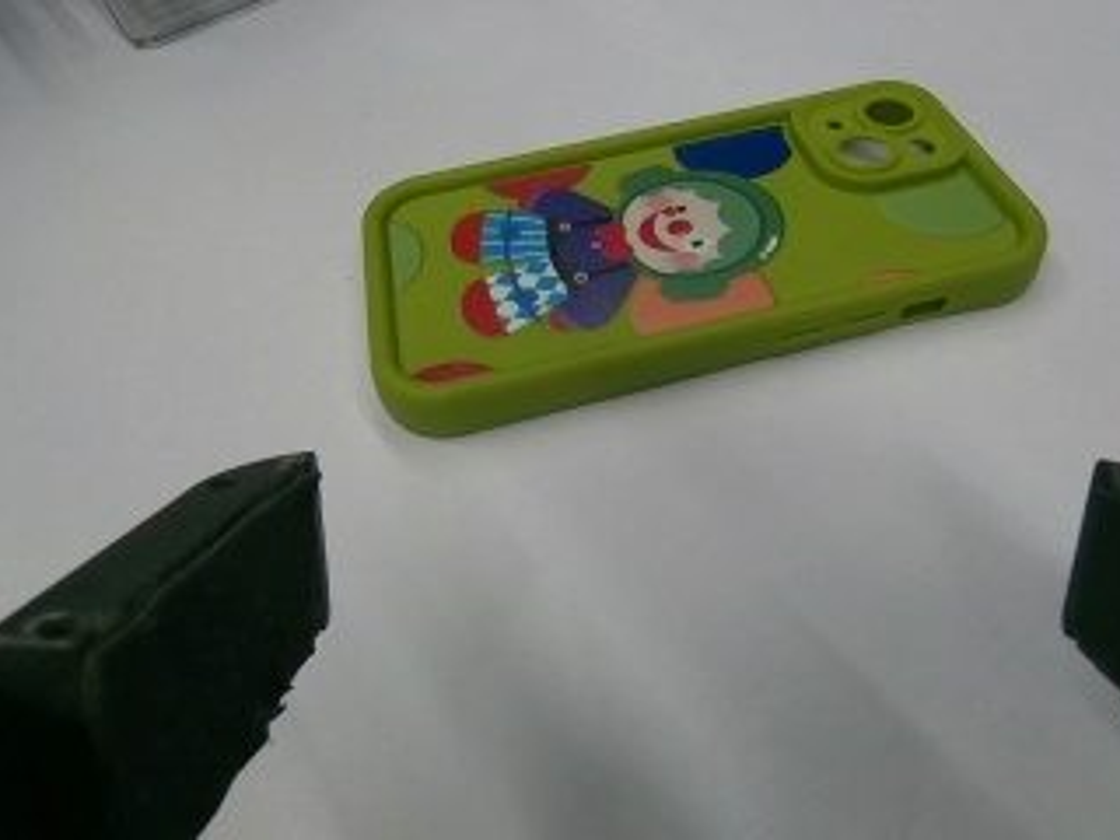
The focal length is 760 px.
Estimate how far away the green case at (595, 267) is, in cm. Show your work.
True size ≈ 14.8 cm
Edges: (372, 321), (998, 170)
Size in the image = sqrt((998 - 372)^2 + (321 - 170)^2) = 644 px
Distance = focal length * true size / size in the image = 760 * 14.8 / 644 = 17.5 cm
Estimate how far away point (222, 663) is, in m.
0.066
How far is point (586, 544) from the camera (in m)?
0.144
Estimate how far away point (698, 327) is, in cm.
15.8
